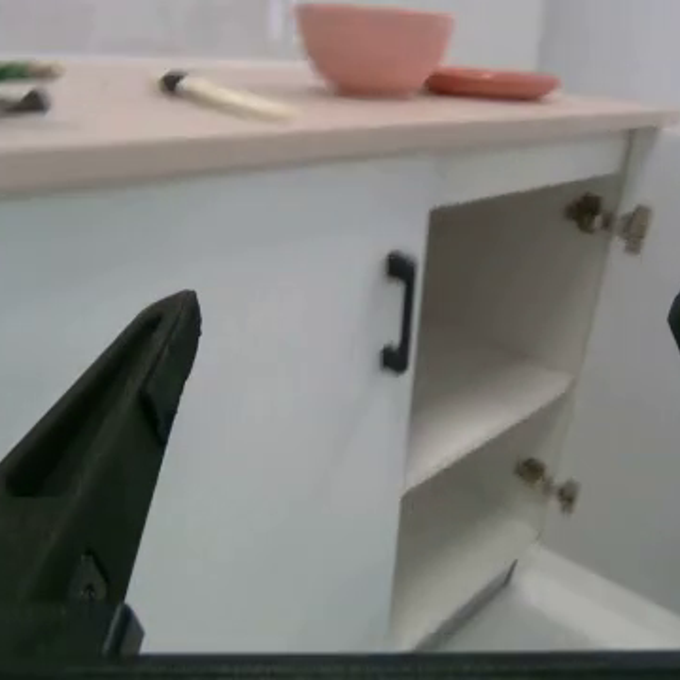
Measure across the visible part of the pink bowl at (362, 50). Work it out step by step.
True size ≈ 12.5 cm
Edges: (305, 46), (443, 57)
Size in pixels = √((443 - 305)² + (57 - 46)²) = 138 px
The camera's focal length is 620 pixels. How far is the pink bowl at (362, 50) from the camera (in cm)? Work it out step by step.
Distance = focal length × true size / size in pixels = 620 × 12.5 / 138 = 56.2 cm
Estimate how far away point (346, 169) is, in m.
0.415
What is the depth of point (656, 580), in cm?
91.5
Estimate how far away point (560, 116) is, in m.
0.557
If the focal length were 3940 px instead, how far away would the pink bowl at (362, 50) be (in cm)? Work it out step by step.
Distance = focal length × true size / size in pixels = 3940 × 12.5 / 138 = 356.9 cm
